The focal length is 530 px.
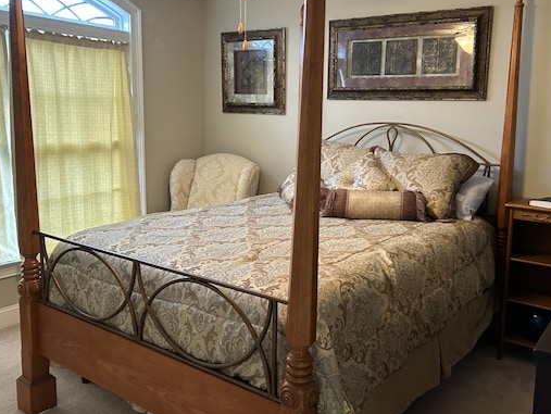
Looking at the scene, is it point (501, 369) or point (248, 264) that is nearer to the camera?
point (248, 264)

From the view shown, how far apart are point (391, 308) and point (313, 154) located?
909 millimetres

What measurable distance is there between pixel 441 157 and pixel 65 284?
220 centimetres

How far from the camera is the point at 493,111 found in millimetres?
3276

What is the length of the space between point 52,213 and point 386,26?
268 centimetres

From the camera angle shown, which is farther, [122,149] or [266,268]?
[122,149]

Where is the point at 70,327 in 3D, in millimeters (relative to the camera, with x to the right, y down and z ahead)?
(-900, 529, 2374)

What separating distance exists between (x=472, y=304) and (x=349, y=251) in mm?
1003

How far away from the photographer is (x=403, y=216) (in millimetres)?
2993

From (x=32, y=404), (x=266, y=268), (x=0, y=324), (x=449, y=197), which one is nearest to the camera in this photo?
(x=266, y=268)

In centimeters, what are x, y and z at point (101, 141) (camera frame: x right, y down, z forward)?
(-130, -49, 400)

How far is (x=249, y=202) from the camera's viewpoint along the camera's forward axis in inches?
141

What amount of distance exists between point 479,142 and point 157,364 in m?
2.44

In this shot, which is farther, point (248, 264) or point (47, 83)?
point (47, 83)

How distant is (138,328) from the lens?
209cm

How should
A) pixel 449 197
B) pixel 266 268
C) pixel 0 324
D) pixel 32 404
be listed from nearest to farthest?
pixel 266 268
pixel 32 404
pixel 449 197
pixel 0 324

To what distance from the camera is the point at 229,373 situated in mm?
1825

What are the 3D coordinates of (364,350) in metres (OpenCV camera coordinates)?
(0.32, 0.52, 1.89)

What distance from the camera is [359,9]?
373 centimetres

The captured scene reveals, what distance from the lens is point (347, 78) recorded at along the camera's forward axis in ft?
12.6

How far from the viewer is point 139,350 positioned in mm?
2080

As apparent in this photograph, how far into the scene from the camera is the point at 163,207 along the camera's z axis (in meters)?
4.55

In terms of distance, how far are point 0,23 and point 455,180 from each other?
2963 millimetres
